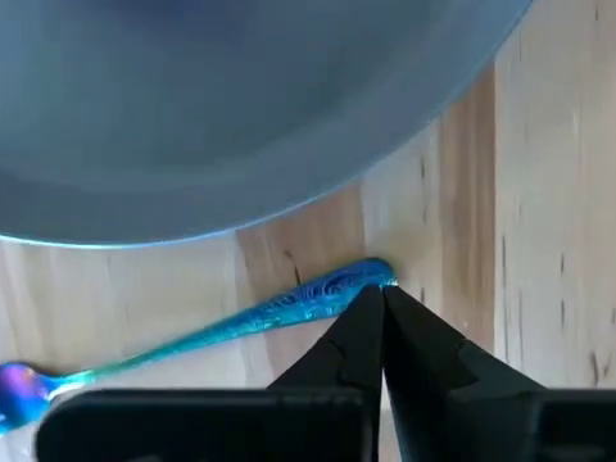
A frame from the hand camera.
The distance of pixel 436,172 from the fork at 194,336 is about 10.0 cm.
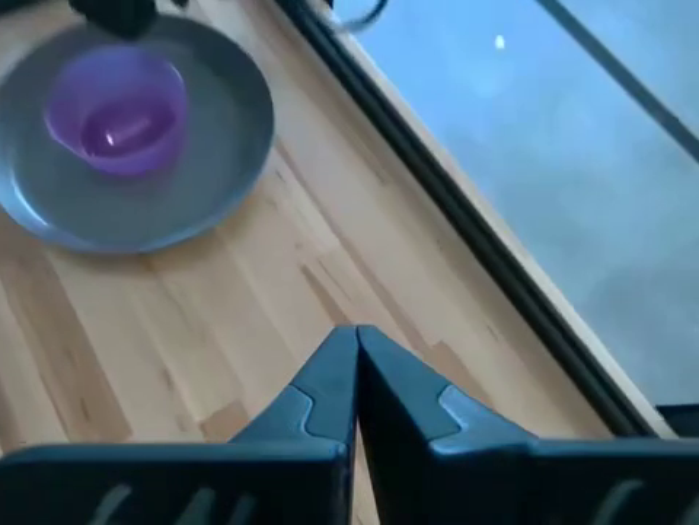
The distance of pixel 475,426 from the table at 321,299 is about 34.7 cm.
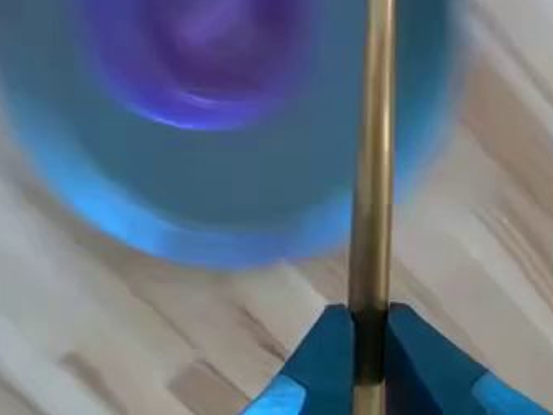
The distance of pixel 33,391 from the plate at 114,188 is about 17.2 cm.
